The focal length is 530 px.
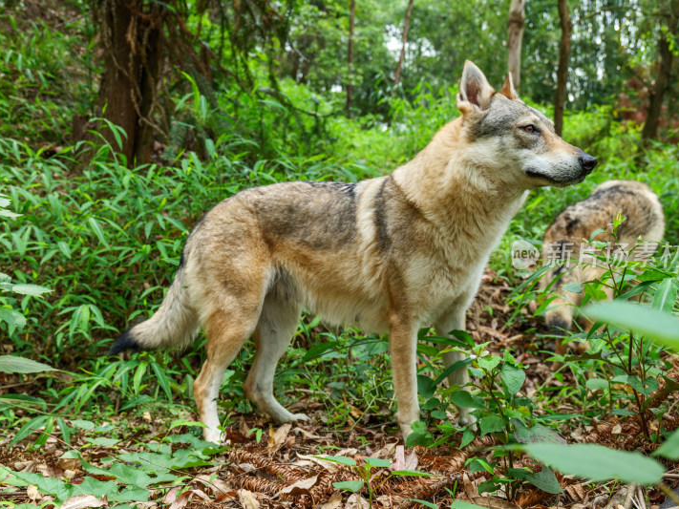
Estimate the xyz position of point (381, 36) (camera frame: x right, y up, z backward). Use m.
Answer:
(1.77, 9.15, -22.20)

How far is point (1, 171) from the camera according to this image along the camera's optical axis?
4.47 meters

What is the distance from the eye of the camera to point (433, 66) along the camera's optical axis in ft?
80.7

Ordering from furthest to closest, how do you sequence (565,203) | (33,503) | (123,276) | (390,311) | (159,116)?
1. (565,203)
2. (159,116)
3. (123,276)
4. (390,311)
5. (33,503)

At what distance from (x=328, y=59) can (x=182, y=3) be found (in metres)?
10.3

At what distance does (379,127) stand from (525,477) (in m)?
8.02

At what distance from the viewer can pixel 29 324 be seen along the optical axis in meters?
4.05

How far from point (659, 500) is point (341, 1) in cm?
1873

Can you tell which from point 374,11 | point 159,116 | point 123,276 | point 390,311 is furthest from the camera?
point 374,11

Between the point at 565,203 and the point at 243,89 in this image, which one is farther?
the point at 565,203

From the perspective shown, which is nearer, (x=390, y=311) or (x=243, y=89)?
(x=390, y=311)

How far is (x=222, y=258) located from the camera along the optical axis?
11.7ft

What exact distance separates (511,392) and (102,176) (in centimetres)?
456

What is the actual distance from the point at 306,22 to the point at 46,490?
13066 millimetres

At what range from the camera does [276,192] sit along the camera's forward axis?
381cm

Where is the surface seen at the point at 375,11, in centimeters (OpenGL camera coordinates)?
(144, 960, -2090)

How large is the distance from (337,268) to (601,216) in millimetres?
2826

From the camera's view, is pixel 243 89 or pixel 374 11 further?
pixel 374 11

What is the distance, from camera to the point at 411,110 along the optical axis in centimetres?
806

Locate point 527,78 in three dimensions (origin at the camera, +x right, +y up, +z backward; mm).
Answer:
(5747, 5367, -16125)

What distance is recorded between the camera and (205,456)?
8.77 ft

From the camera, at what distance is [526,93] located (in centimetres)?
1605

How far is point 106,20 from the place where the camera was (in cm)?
523
